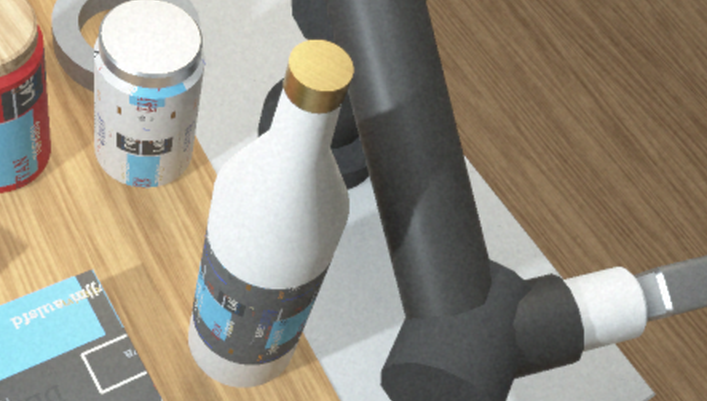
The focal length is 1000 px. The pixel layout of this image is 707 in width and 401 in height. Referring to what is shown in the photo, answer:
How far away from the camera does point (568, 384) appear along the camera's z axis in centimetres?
74.3

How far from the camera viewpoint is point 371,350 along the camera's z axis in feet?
2.372

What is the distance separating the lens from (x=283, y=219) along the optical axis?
1.700 ft

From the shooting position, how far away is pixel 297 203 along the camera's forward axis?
0.513m

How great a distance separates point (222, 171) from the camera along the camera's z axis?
546 mm

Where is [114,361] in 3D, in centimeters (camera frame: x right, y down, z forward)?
(-15.3, 10.3, 63.8)

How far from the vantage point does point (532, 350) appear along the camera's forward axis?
0.601m

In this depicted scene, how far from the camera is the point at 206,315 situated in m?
0.624

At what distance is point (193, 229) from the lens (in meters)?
0.743

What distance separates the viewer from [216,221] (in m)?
0.544
